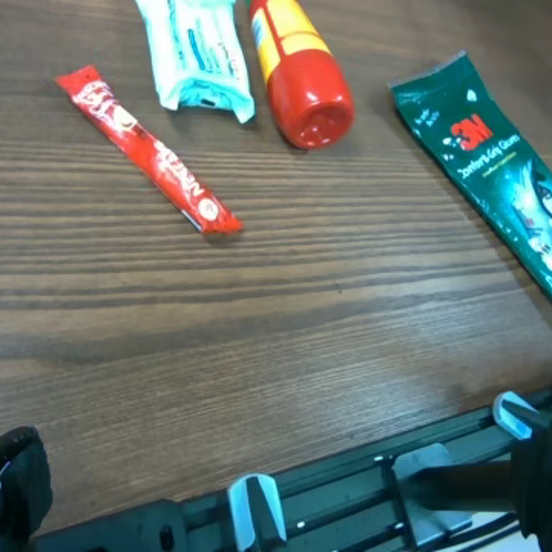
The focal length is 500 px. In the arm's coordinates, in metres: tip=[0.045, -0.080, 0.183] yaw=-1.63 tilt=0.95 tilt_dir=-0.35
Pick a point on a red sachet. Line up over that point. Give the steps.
Red sachet: pixel (192, 198)
Spot straight below the gripper: (140, 487)
Offset right in the image ~ 0.009 m
Offset up in the image ~ 0.176 m
Image right, in the arm's axes = (cos(yaw), sin(yaw)) = (cos(-1.63), sin(-1.63)) = (-0.059, -0.998)
Image up, in the arm's axes = (-sin(yaw), cos(yaw)) = (0.998, -0.059)
Move = offset right * image right + offset up * image up = 0.009 * (-0.059, -0.998) + 0.176 * (0.998, -0.059) = (0.175, -0.019) m
New position = tip + move = (0.045, -0.080) + (0.175, -0.019) = (0.220, -0.099) m
Length of the move = sqrt(0.175**2 + (-0.019)**2) = 0.176 m
Lined up already (within 0.02 m)? 0.176 >= 0.02, so no
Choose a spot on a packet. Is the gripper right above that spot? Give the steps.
Packet: pixel (496, 169)
Spot straight below the gripper: (140, 487)
Offset right in the image ~ 0.286 m
Offset up in the image ~ 0.282 m
Image right, in the arm's axes = (cos(yaw), sin(yaw)) = (cos(-1.63), sin(-1.63)) = (-0.059, -0.998)
Image up, in the arm's axes = (-sin(yaw), cos(yaw)) = (0.998, -0.059)
Move = offset right * image right + offset up * image up = 0.286 * (-0.059, -0.998) + 0.282 * (0.998, -0.059) = (0.265, -0.302) m
New position = tip + move = (0.045, -0.080) + (0.265, -0.302) = (0.310, -0.382) m
Length of the move = sqrt(0.265**2 + (-0.302)**2) = 0.402 m
Lined up (within 0.02 m)? 0.402 >= 0.02, so no
